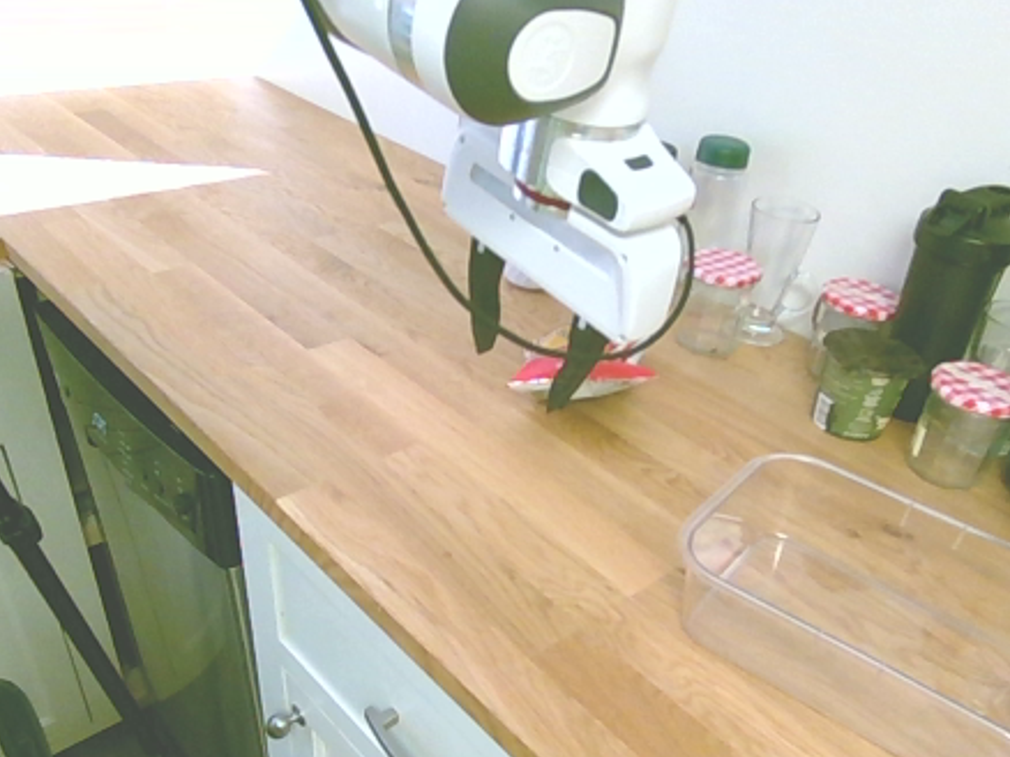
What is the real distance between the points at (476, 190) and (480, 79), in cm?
19.4
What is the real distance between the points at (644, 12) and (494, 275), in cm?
22.5
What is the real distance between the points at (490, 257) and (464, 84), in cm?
21.9
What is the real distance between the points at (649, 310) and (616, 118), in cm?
11.5
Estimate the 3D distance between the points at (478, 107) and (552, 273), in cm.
16.4
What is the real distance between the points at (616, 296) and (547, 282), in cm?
6.4
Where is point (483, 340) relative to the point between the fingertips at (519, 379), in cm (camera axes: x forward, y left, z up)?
0.4, 2.9, 3.2
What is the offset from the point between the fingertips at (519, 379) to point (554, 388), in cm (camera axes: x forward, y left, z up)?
-4.3, -2.6, -1.3
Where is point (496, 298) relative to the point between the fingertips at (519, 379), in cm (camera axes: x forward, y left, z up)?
-1.6, 1.7, 6.0
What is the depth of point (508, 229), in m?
0.621
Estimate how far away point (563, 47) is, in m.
0.445
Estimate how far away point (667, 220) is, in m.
0.544
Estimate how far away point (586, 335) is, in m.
0.614
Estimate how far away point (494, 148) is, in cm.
60.1
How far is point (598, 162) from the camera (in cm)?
52.8
